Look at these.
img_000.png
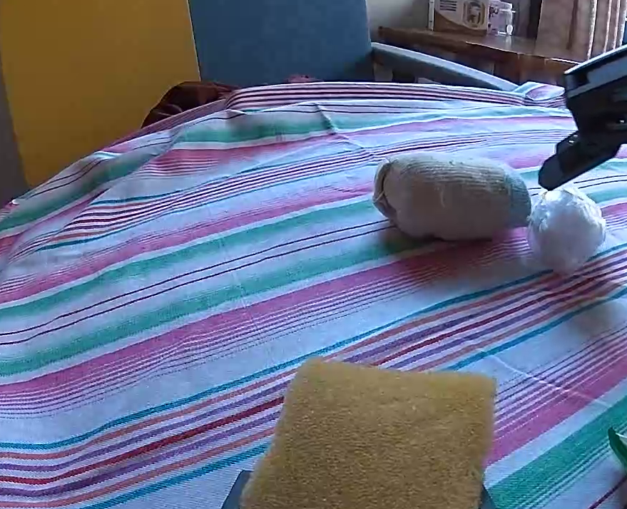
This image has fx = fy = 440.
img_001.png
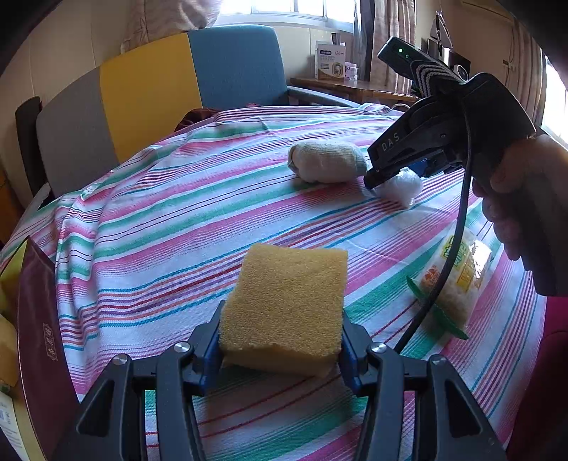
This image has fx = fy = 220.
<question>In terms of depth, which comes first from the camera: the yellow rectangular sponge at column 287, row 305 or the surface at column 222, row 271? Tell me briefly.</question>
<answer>Should be the yellow rectangular sponge at column 287, row 305.</answer>
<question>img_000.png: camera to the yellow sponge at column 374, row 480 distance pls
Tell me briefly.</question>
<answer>It's about 0.083 m away.</answer>
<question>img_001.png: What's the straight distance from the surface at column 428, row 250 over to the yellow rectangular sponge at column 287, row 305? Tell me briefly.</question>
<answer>Best guess: 0.142 m.</answer>
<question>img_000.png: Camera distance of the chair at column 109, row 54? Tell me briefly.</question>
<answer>0.727 m or so.</answer>
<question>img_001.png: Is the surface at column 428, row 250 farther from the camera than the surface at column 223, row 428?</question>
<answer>yep</answer>
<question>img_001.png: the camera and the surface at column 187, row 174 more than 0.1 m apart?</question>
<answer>yep</answer>
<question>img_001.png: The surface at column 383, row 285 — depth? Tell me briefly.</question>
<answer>Roughly 0.137 m from the viewpoint.</answer>
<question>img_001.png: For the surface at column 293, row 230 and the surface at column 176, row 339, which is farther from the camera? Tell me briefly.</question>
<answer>The surface at column 293, row 230 is further.</answer>
